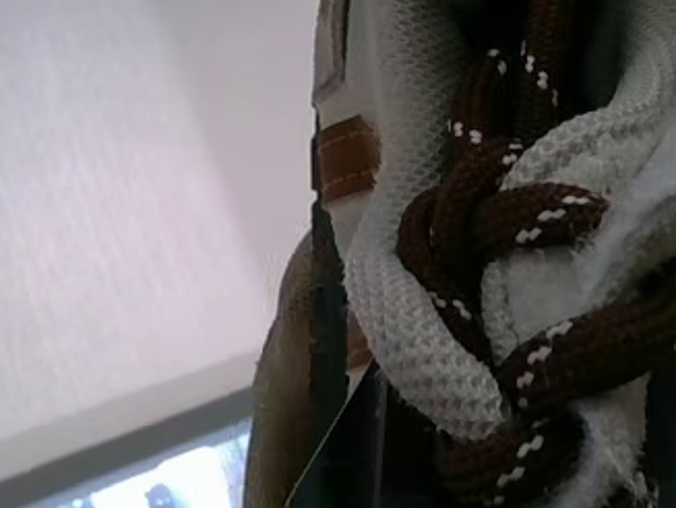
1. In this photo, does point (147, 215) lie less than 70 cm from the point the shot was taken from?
nope
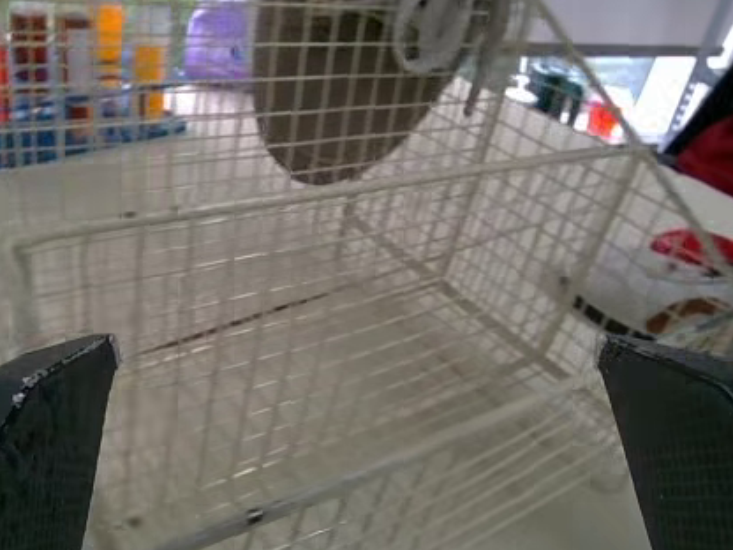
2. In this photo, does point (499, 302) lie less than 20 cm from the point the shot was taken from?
nope
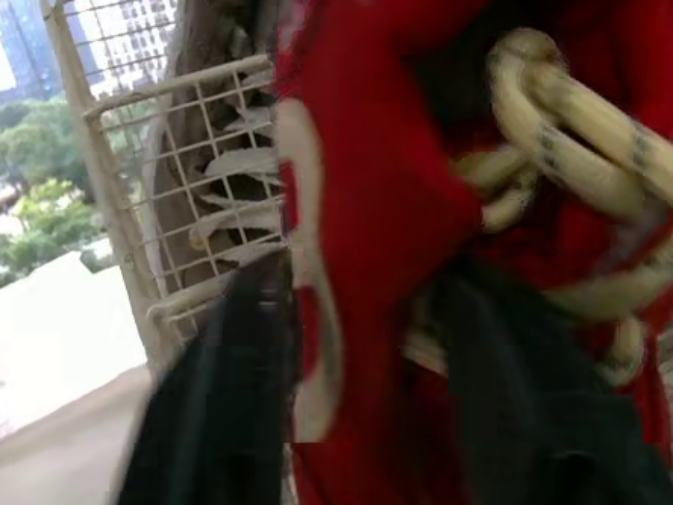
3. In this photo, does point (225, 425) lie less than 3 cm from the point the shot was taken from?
nope
